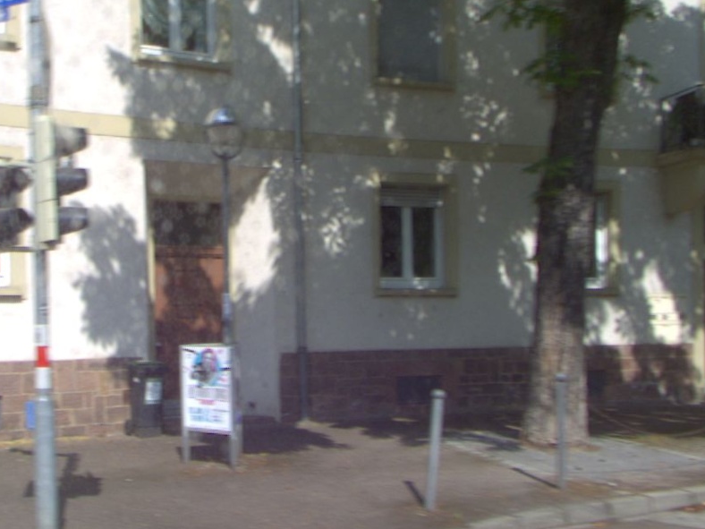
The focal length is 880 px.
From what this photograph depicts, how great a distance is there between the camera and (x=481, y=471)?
911 cm

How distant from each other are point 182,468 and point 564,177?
5.22 m

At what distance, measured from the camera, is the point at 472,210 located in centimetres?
1440

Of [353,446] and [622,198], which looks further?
[622,198]

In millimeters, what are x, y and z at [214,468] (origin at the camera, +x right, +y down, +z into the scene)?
(-1412, 2022, 8905)

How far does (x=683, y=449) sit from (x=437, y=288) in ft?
14.0

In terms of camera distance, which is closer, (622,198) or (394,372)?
(394,372)

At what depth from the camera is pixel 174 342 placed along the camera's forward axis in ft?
40.7

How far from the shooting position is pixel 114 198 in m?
11.2

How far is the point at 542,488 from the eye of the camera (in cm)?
843

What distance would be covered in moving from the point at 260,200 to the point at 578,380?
4.90m

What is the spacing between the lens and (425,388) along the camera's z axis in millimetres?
13866

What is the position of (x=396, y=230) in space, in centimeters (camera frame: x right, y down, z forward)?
(72, -56, 1625)

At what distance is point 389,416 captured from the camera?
13.2m

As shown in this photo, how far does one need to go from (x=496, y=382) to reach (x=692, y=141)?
5.17m

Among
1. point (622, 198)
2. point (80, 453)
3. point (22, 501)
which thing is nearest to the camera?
point (22, 501)

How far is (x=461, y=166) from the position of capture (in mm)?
14357

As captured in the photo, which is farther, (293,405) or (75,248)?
(293,405)

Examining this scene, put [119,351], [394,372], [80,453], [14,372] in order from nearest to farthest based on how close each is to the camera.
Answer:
[80,453], [14,372], [119,351], [394,372]

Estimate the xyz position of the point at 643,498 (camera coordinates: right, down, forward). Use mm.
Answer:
(2468, 1974, 8190)

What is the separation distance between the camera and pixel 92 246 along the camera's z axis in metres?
11.0

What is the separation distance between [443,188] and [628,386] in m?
4.44

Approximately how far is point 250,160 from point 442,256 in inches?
141
